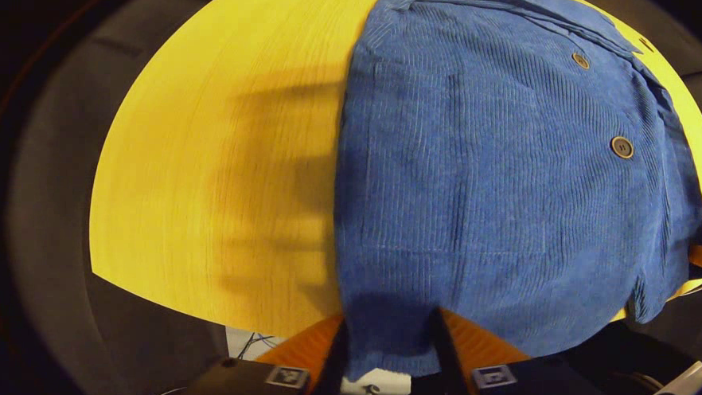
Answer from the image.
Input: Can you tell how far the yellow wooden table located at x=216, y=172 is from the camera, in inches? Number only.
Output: 6.0
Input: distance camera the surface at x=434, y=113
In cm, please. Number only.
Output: 13.1
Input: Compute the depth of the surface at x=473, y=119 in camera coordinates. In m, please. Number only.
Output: 0.125
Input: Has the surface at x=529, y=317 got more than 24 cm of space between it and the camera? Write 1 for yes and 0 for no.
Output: 0
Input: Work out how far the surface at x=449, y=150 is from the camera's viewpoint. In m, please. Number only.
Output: 0.123
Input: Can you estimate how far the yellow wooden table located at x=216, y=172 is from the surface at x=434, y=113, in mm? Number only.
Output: 140
